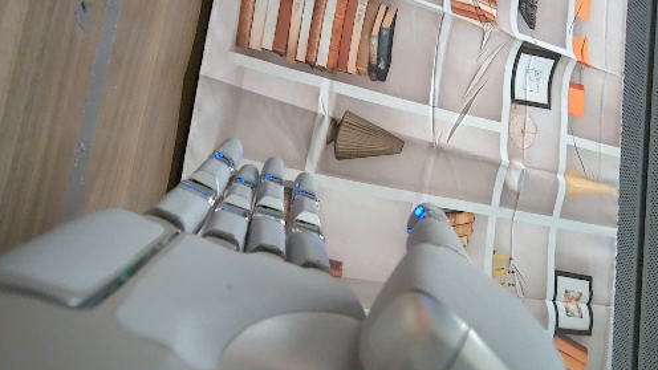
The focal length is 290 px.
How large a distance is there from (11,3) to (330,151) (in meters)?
0.39

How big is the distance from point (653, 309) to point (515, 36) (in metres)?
1.13

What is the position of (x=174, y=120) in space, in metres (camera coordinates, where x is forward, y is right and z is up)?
(0.403, -0.215, 0.083)

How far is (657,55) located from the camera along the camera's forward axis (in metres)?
1.14

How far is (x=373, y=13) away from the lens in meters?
0.50

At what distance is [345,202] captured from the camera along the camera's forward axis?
498 mm

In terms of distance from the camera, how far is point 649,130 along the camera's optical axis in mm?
1126

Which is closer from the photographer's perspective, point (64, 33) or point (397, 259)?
point (64, 33)

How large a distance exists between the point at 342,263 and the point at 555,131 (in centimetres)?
49.3

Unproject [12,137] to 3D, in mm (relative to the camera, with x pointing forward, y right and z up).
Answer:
(150, -166, 23)

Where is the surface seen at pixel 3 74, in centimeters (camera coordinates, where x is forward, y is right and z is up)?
(13.9, -15.8, 4.9)

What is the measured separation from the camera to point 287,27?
1.522 ft

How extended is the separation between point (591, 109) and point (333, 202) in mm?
579

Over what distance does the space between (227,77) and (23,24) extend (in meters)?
0.29

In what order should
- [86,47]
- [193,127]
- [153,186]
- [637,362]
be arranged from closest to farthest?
[86,47]
[153,186]
[193,127]
[637,362]

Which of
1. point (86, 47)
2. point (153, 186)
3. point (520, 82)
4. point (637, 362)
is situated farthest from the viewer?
point (637, 362)

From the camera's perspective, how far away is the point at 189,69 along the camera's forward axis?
42.1cm

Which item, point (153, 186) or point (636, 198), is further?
point (636, 198)

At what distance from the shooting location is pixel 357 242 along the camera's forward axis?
0.50 meters

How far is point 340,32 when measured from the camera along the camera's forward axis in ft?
1.60

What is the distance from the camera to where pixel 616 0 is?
0.65m

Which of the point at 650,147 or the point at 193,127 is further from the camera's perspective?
the point at 650,147

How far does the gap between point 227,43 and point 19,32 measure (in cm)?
31.6
